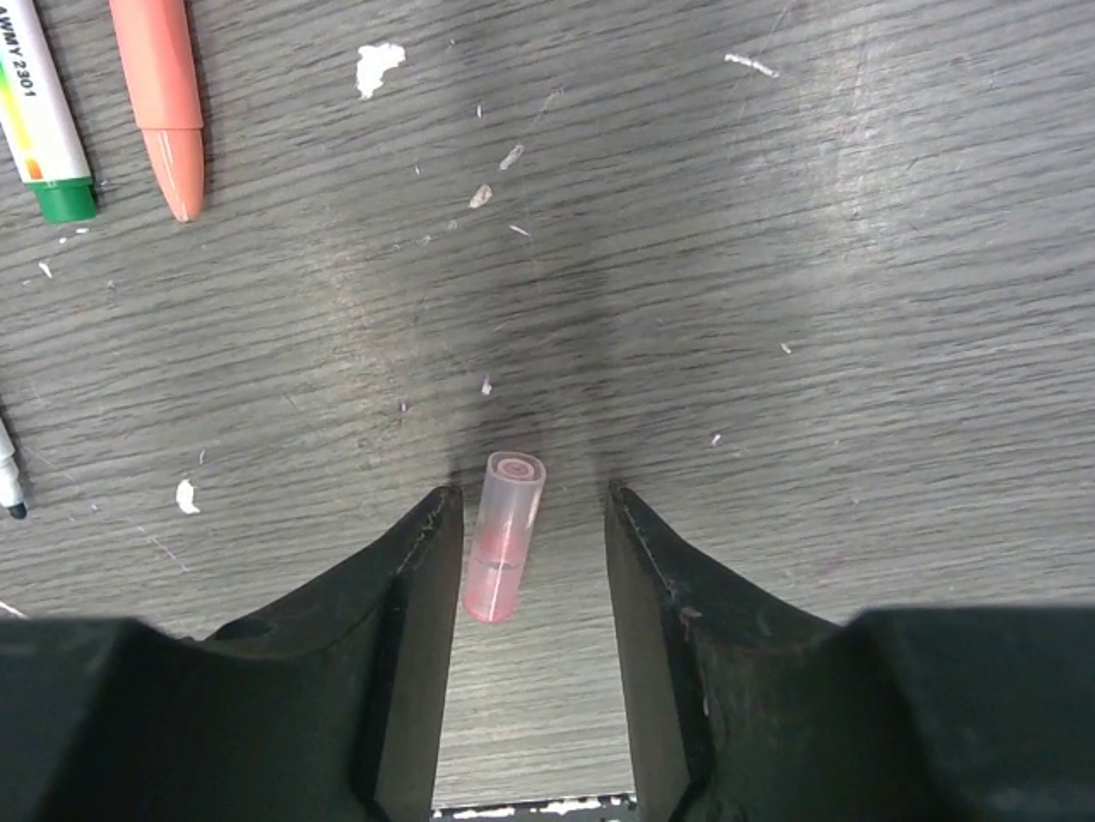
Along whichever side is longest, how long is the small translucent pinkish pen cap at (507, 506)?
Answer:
around 4.0 centimeters
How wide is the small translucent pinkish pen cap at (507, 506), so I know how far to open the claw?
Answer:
around 1.2 centimeters
